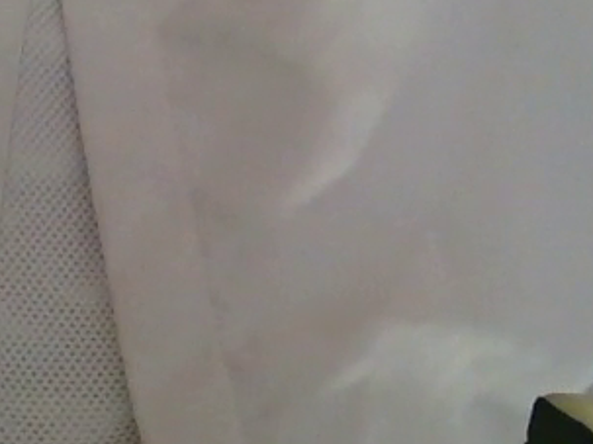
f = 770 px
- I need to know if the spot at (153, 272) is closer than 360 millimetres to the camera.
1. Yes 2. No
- 1
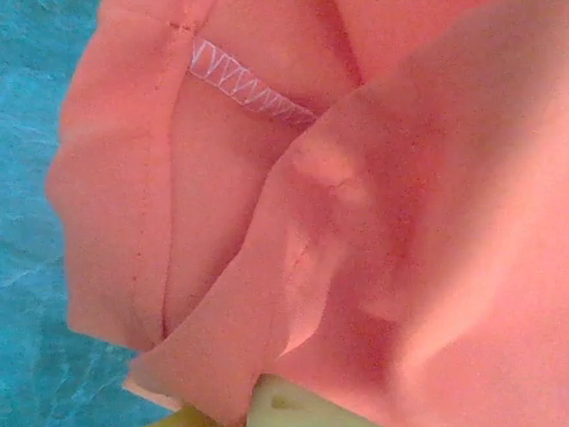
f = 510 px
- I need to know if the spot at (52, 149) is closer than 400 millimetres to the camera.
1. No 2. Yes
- 2
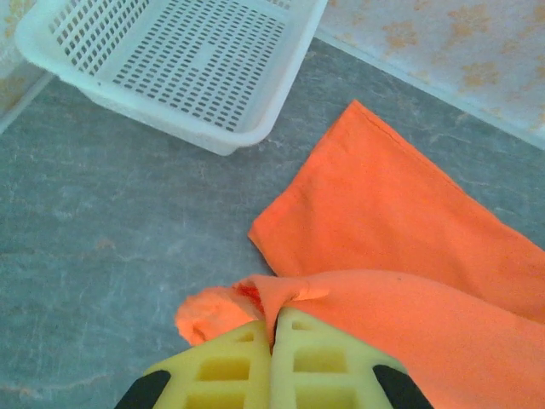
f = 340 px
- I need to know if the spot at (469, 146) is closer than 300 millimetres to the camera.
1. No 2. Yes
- 1
